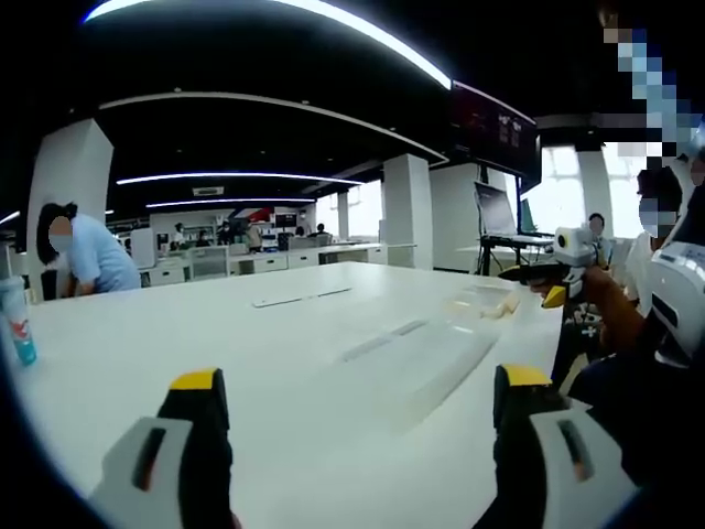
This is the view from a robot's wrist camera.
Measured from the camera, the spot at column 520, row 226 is 139 cm away.
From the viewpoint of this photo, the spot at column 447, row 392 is 20 cm away.
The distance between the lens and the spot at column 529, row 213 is 132 cm.
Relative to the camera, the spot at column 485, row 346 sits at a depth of 29 cm.
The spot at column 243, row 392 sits 21 cm from the camera.
